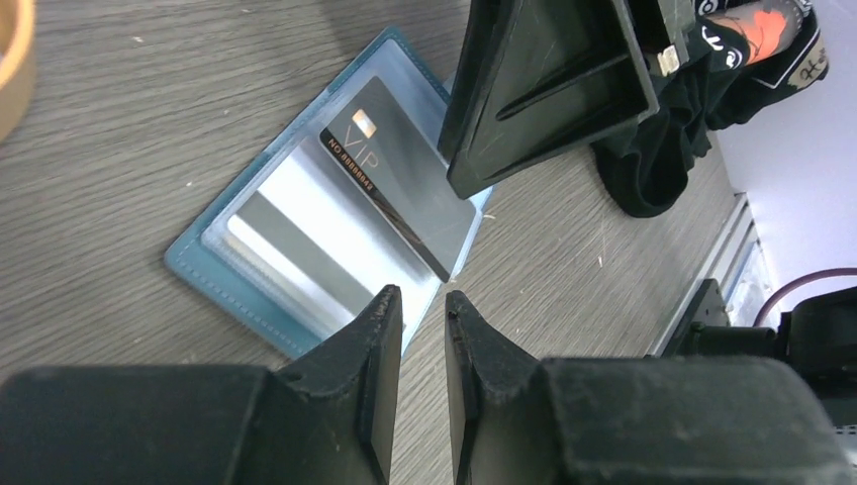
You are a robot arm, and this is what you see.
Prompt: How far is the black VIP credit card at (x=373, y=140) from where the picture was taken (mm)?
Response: About 195 mm.

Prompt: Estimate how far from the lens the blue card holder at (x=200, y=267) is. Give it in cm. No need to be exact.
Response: Maybe 15 cm.

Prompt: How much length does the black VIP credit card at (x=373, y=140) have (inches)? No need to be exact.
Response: I'd say 3 in.

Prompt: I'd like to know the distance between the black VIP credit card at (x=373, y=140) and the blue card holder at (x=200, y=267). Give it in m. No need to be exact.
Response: That's roughly 0.09 m.

